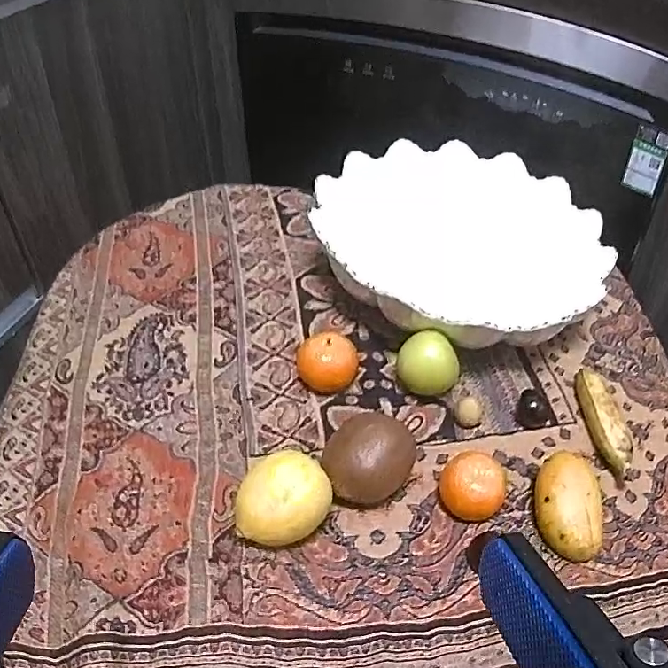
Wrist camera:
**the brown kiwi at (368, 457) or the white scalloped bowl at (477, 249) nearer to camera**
The brown kiwi, I think.

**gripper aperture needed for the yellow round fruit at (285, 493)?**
I'd put it at 5.3 cm.

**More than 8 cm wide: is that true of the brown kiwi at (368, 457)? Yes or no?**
No.

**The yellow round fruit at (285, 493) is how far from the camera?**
I'd estimate 31.2 cm.

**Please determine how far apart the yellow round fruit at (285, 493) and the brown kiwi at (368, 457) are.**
Best guess: 5.8 cm.

